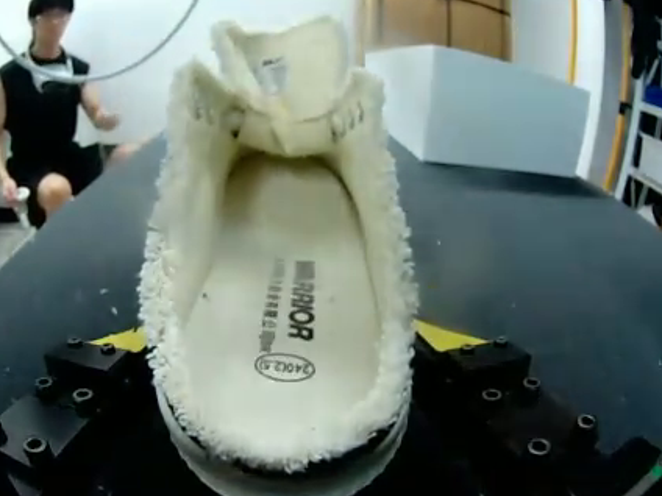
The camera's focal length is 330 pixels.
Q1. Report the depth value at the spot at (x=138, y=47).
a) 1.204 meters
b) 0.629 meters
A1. a)

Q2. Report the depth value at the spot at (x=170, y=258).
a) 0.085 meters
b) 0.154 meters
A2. a)

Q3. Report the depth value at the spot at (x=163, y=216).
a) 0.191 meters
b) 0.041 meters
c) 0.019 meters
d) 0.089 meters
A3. d)

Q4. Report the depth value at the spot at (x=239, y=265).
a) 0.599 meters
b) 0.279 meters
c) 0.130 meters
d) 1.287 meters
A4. c)

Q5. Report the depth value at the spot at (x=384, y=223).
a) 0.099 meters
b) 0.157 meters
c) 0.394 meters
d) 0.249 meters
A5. a)

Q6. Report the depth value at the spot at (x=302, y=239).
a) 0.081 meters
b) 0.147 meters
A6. b)

